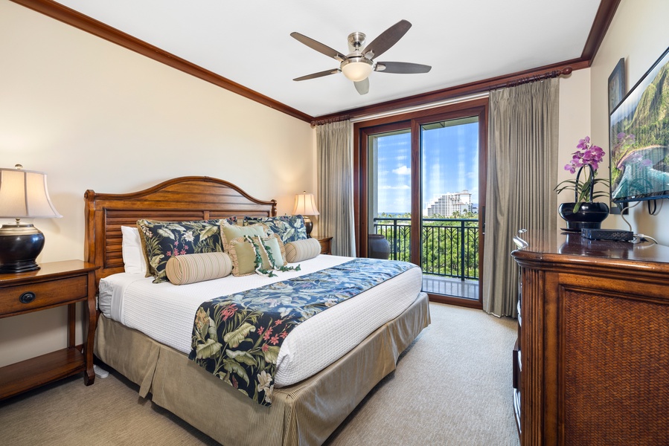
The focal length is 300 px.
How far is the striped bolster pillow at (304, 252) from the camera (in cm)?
306.6
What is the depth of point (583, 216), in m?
1.663
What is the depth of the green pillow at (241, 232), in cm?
256.2
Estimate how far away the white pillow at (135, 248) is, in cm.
244.9
